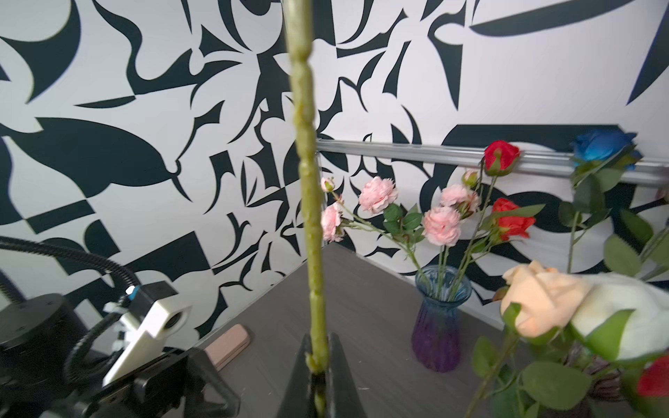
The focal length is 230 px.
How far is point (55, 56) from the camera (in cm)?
43.8
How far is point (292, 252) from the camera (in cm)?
96.0
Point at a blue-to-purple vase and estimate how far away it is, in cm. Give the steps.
Pixel: (435, 337)
Endpoints: (437, 371), (443, 286)
Apparent span = √((443 - 437)² + (371 - 286)²) = 85 px
Physical span ≈ 18.3 cm
Distance from the camera = focal length × physical span / apparent span = 230 × 18.3 / 85 = 49.5 cm
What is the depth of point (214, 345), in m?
0.654
